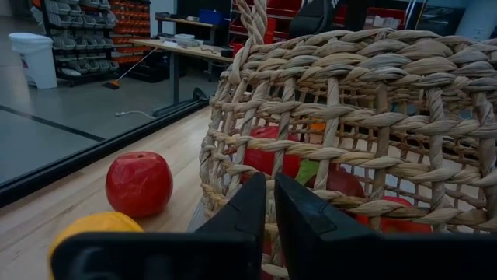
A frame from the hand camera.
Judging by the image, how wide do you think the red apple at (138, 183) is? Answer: 79 mm
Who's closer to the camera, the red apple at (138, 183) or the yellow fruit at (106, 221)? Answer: the yellow fruit
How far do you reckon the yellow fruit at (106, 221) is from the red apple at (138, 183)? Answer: 94 mm
